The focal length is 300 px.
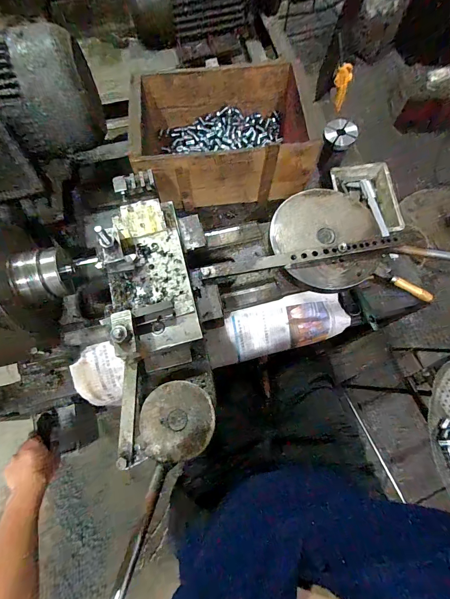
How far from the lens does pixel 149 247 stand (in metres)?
0.45

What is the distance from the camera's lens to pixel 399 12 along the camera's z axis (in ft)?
5.72

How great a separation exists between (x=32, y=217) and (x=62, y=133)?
170 mm

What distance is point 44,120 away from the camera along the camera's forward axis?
0.52 metres

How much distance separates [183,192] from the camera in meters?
0.64

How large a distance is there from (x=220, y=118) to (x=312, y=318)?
0.51m

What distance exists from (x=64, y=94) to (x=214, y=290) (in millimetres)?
413

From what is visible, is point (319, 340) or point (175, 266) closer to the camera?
point (175, 266)

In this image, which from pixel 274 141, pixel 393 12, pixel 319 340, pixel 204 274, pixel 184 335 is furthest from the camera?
pixel 393 12

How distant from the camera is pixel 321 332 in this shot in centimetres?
60.2

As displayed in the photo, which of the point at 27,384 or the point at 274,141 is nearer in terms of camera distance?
the point at 27,384

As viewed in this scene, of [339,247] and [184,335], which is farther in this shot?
[339,247]

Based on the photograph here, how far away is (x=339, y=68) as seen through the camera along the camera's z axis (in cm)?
74.3

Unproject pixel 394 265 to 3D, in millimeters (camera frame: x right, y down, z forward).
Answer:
(364, -73, 649)

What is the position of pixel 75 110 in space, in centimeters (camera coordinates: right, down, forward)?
(-25.9, -32.8, 52.5)

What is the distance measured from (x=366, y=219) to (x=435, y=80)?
1.65 m

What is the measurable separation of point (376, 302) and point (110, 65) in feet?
3.25

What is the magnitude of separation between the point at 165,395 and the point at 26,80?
540 mm

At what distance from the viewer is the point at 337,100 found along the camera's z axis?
0.80 m

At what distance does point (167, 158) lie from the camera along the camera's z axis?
0.56m

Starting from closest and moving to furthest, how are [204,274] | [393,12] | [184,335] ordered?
[184,335] < [204,274] < [393,12]

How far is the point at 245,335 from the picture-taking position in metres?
0.59

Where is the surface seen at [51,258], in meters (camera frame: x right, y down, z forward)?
(-0.225, -0.053, 0.390)
